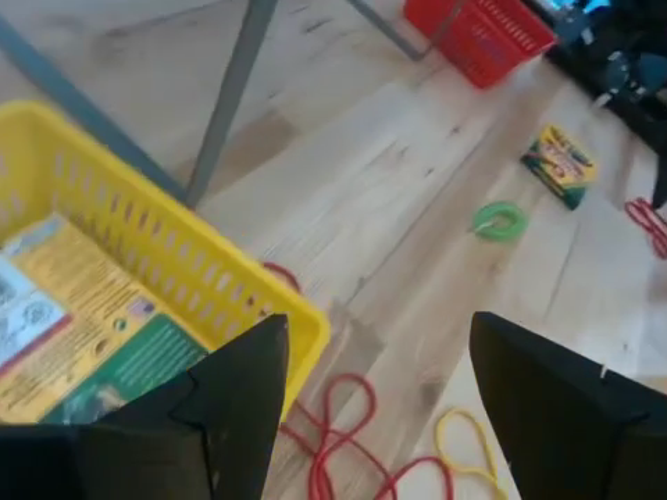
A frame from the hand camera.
What distance along the pointing axis separates the jaws from the yellow basket seen at (15, 167), in inches? Roughly is fine. Don't use digits.
=> four inches
Guess how far the box seen at (38, 325) is from the lens. (in inches) Roughly is fine. Don't use digits.
=> seven inches
Gripper needs to face the yellow basket seen at (15, 167). What's the shift across and up/down, in inches? Roughly is fine. Don't use digits.
=> six inches to the left, then one inch up
Is the box seen at (38, 325) on the gripper's right or left side?
=> left
